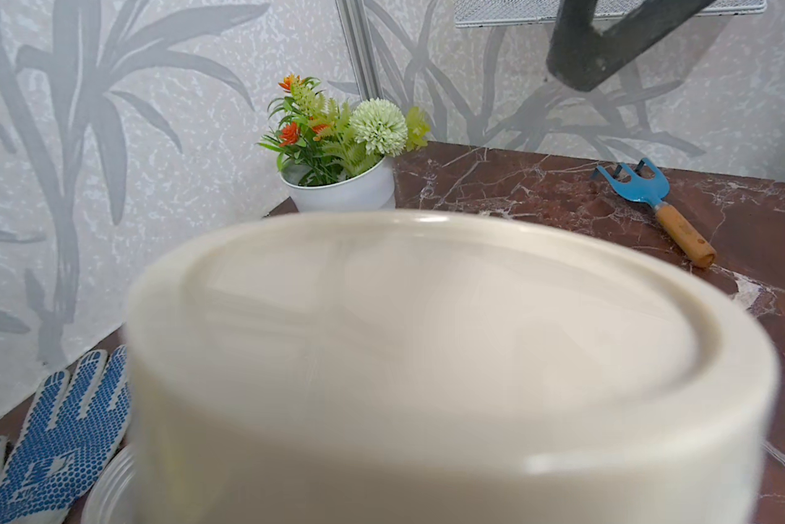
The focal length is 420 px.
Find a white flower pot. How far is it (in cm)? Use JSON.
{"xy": [363, 192], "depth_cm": 45.6}
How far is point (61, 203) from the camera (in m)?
0.464
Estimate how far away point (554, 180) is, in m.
0.603
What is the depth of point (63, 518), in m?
0.330
